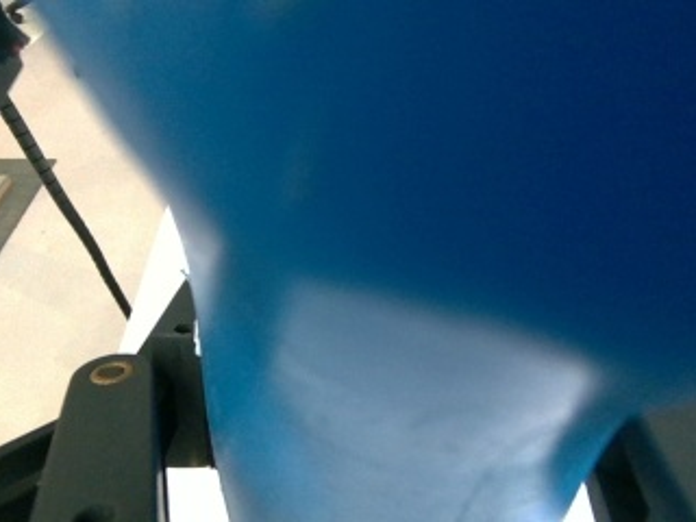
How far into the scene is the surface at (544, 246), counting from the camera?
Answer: It's roughly 5.0 cm from the lens.
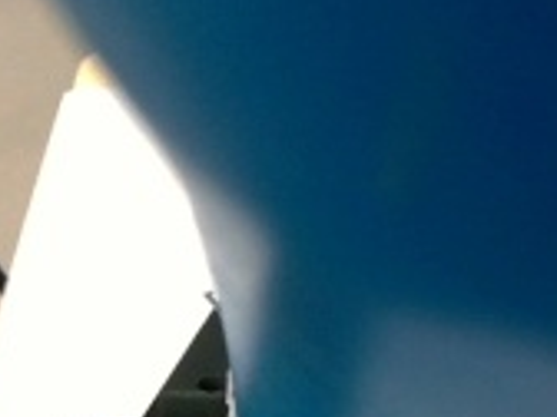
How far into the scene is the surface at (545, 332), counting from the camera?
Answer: It's roughly 4.9 cm from the lens.
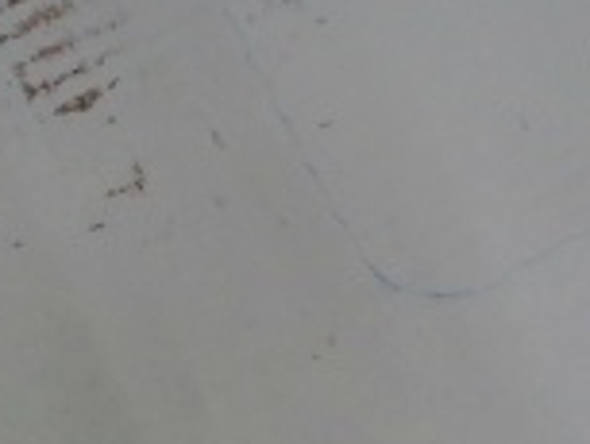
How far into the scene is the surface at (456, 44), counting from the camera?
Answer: It's roughly 32.7 cm from the lens.
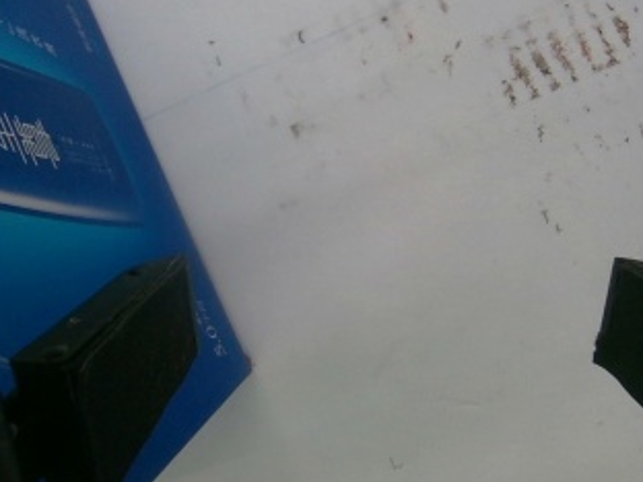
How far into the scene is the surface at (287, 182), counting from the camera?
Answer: It's roughly 25.4 cm from the lens.
